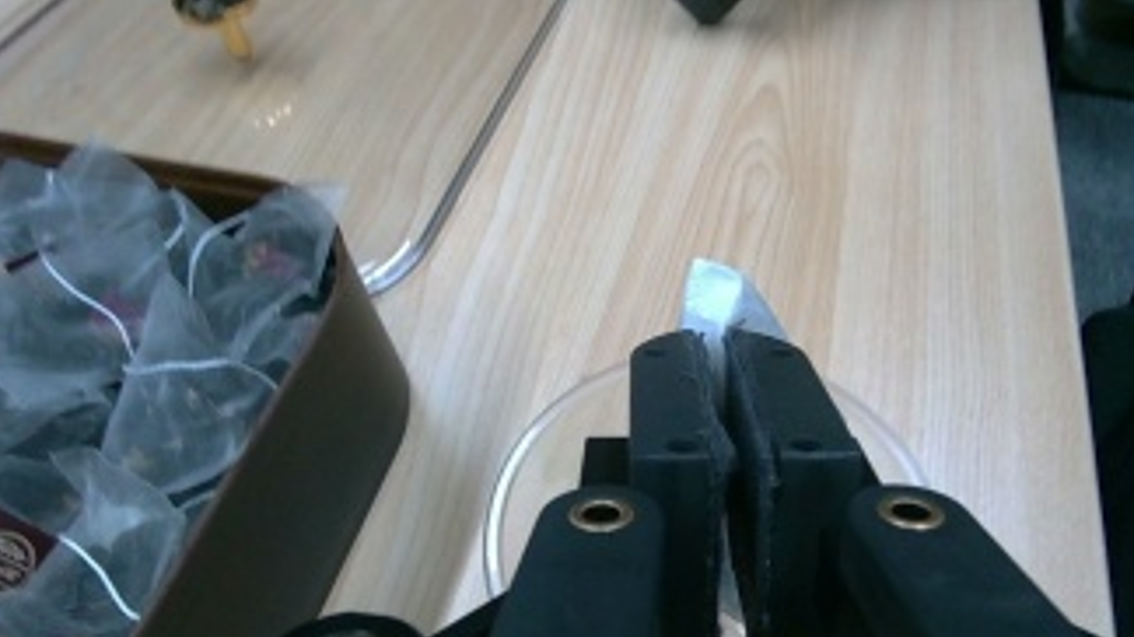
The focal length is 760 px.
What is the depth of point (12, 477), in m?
0.161
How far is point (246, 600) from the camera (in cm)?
17.2
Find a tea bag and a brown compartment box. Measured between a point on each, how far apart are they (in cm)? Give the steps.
Tea bag: pixel (194, 397), depth ≈ 17.3 cm
Brown compartment box: pixel (246, 586), depth ≈ 17.1 cm
Offset in the image plane ≈ 4.5 cm
Depth offset = 17.3 - 17.1 = 0.2 cm
Straight-line distance = sqrt(offset in the image plane^2 + depth offset^2) = sqrt(4.5^2 + 0.2^2) = 4.5 cm
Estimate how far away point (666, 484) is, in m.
0.087
